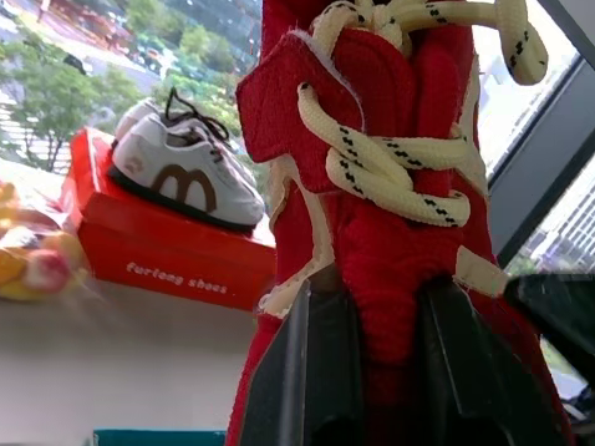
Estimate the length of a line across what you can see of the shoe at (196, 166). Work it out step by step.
Real size ≈ 11.0 cm
Edge pixels: (119, 141), (248, 184)
Size in pixels = √((248 - 119)² + (184 - 141)²) = 136 px
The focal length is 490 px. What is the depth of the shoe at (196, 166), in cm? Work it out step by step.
Depth = focal length × real size / size in pixels = 490 × 11.0 / 136 = 39.6 cm
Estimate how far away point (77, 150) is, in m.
0.47
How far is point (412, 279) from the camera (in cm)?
7.8
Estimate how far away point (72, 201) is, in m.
0.40
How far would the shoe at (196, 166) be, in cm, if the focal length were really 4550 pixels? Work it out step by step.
Depth = focal length × real size / size in pixels = 4550 × 11.0 / 136 = 368.0 cm
